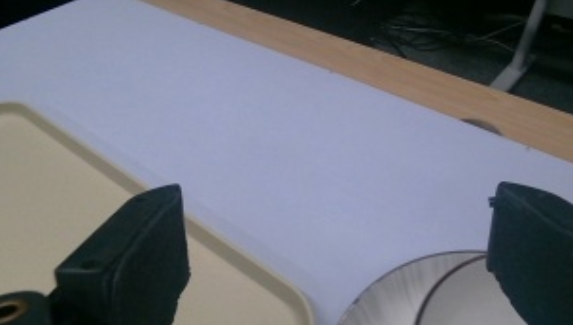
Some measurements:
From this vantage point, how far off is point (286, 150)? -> approximately 0.344 m
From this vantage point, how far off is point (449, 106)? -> approximately 0.401 m
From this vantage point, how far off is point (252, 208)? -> approximately 0.300 m
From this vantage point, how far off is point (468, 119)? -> approximately 0.385 m
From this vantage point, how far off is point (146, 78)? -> approximately 0.434 m
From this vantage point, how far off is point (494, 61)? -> approximately 1.630 m
